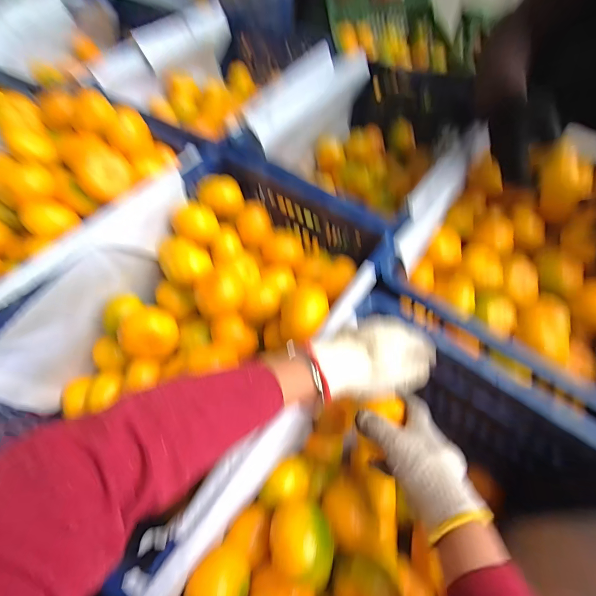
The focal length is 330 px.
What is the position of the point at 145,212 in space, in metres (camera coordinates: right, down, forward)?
(-0.231, -0.129, 0.497)

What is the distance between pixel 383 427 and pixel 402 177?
0.707m

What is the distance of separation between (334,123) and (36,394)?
0.827 m

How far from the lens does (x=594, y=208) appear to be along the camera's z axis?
563mm

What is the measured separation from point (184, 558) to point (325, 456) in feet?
0.937

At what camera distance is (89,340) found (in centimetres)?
52.8

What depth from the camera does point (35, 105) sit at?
0.585m

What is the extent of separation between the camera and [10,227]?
1.699 ft

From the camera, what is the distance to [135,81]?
744mm

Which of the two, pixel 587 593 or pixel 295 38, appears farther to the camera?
pixel 295 38

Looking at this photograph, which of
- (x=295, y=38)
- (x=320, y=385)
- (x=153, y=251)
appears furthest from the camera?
(x=295, y=38)

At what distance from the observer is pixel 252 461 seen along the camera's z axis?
31.6 cm

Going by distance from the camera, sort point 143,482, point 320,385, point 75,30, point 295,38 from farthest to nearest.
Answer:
point 295,38
point 75,30
point 320,385
point 143,482

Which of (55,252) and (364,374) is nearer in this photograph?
(364,374)

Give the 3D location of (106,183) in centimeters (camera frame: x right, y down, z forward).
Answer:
(-27.4, -16.4, 47.0)

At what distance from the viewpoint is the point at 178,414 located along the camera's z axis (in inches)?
8.49

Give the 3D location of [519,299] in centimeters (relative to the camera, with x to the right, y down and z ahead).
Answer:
(36.2, 0.3, 53.5)

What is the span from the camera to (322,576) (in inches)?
12.76

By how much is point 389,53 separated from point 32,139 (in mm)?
1125

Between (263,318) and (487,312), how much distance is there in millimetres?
342

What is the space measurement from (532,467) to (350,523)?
260 mm

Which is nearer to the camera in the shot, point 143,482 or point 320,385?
point 143,482

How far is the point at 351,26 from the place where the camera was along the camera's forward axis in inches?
46.25
